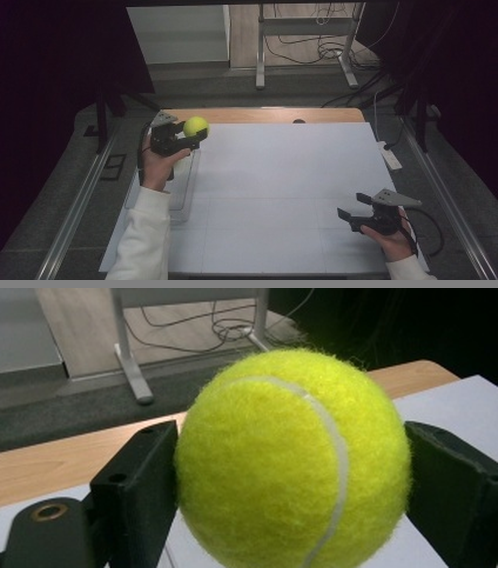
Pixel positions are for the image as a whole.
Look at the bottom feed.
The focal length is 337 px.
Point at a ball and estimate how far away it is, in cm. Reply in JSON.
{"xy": [291, 470], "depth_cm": 8.1}
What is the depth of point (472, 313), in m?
1.26
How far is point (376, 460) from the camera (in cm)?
8.6
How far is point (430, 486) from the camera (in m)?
0.09
